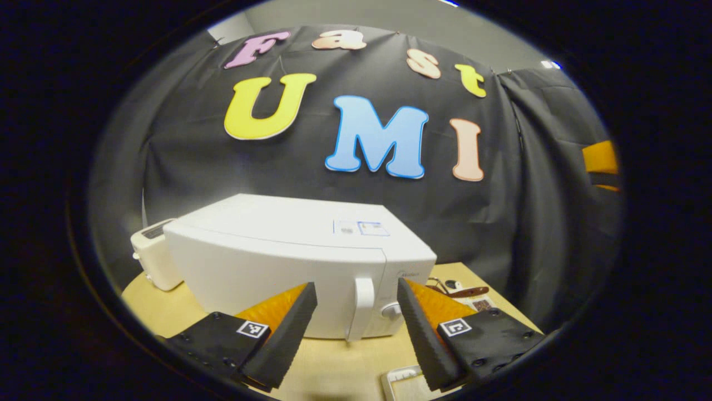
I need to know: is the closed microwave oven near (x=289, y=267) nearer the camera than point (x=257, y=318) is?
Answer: No.
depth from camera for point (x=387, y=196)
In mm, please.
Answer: Depth: 613 millimeters.
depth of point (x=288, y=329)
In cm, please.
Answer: I'd estimate 7.2 centimeters.
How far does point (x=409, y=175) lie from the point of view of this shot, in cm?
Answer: Somewhere near 61.1 centimeters.
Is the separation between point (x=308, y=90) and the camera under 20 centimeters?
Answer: No.
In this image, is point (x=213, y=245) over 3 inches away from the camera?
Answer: Yes.
